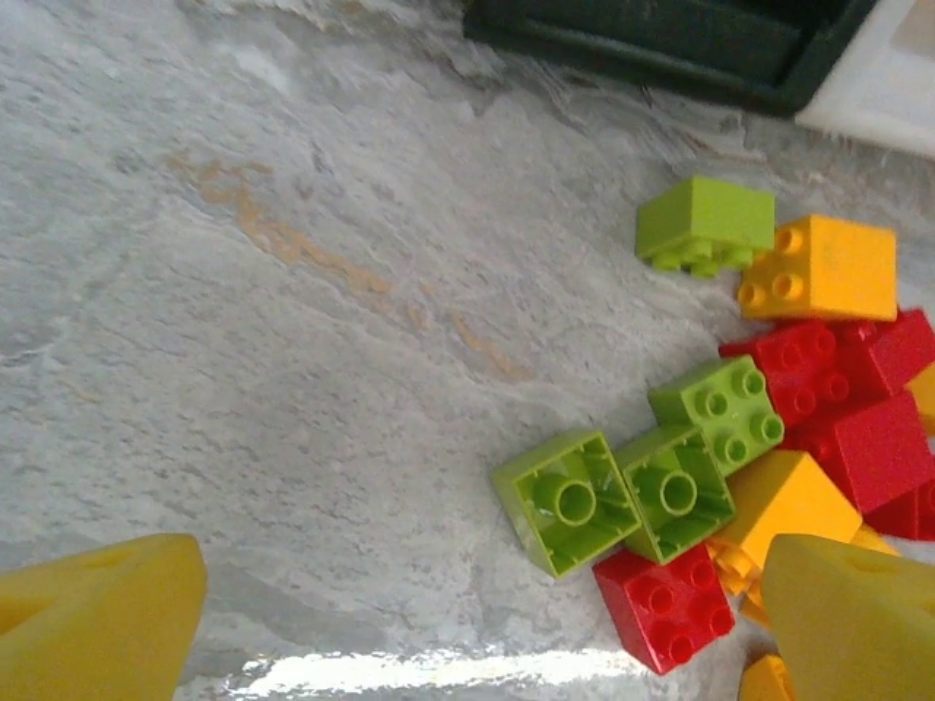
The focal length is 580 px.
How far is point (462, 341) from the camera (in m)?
0.182
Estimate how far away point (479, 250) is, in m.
0.187
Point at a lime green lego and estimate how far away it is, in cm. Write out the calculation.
Location: (722, 397)
Opposite edges: (695, 368), (745, 464)
Apparent span = √((745 − 695)² + (464 − 368)²) = 108 px
Actual span ≈ 3.5 cm
Depth = focal length × actual span / apparent span = 580 × 3.5 / 108 = 18.8 cm
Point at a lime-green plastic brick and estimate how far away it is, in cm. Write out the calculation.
Location: (563, 495)
Opposite edges: (541, 446), (596, 556)
Apparent span = √((596 − 541)² + (556 − 446)²) = 123 px
Actual span ≈ 3.5 cm
Depth = focal length × actual span / apparent span = 580 × 3.5 / 123 = 16.5 cm
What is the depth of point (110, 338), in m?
0.153
